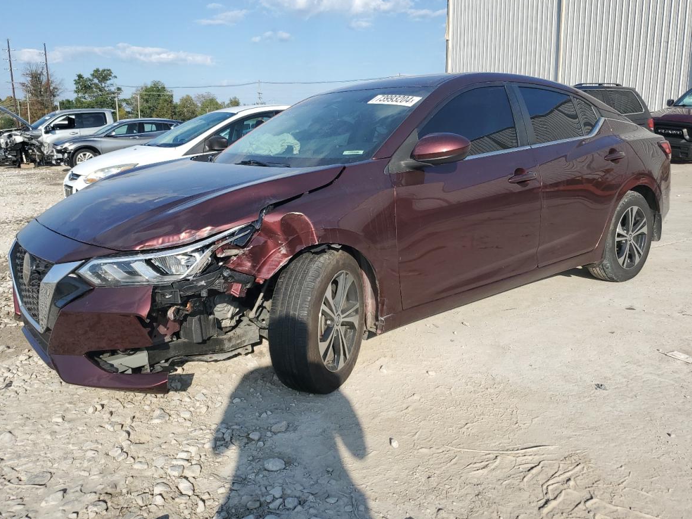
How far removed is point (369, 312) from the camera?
345cm

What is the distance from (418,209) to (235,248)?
1139 millimetres

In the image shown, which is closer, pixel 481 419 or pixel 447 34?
pixel 481 419

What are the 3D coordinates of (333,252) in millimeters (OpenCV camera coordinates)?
(-66, -38, 3175)

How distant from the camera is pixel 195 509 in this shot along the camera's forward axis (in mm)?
2349

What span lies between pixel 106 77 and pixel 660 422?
249ft

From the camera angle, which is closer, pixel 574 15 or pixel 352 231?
pixel 352 231

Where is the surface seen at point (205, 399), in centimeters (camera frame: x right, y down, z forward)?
(-76, 76, 324)

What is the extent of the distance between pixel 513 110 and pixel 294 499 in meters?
3.01

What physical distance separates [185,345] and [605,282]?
3.76 m

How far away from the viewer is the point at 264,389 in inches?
131

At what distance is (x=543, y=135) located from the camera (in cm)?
430

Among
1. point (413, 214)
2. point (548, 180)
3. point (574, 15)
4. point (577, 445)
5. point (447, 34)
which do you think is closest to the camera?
point (577, 445)

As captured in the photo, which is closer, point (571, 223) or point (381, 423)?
point (381, 423)

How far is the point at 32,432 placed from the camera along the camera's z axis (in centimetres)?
292

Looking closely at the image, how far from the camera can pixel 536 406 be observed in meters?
3.11

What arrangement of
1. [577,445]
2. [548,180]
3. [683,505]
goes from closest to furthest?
1. [683,505]
2. [577,445]
3. [548,180]

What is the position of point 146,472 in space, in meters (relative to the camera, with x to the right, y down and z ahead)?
(-0.86, 0.92, 2.59)

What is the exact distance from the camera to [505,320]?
14.3ft

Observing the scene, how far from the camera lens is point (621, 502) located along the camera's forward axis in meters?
2.35

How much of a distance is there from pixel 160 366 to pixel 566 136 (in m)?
3.32

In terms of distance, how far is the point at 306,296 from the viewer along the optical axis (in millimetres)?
2997

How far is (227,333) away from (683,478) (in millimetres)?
2147
